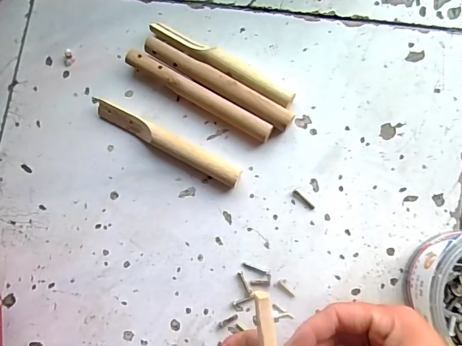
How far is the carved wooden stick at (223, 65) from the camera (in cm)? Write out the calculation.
Opposite edges: (151, 23), (292, 100)
Actual size ≈ 17.3 cm
Size in the image = √((292 - 151)² + (100 - 23)²) = 161 px
Focal length ≈ 380 px
Distance from the camera = focal length × actual size / size in the image = 380 × 17.3 / 161 = 40.8 cm
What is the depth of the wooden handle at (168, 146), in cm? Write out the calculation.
Opposite edges: (93, 97), (240, 176)
Actual size ≈ 17.6 cm
Size in the image = √((240 - 93)² + (176 - 97)²) = 167 px
Distance from the camera = focal length × actual size / size in the image = 380 × 17.6 / 167 = 40.0 cm
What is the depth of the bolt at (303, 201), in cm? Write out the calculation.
Opposite edges: (292, 190), (314, 209)
Actual size ≈ 2.9 cm
Size in the image = √((314 - 292)² + (209 - 190)²) = 29 px
Distance from the camera = focal length × actual size / size in the image = 380 × 2.9 / 29 = 38.0 cm
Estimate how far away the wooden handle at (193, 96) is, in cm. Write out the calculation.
Opposite edges: (127, 54), (270, 135)
Actual size ≈ 17.6 cm
Size in the image = √((270 - 127)² + (135 - 54)²) = 164 px
Distance from the camera = focal length × actual size / size in the image = 380 × 17.6 / 164 = 40.8 cm
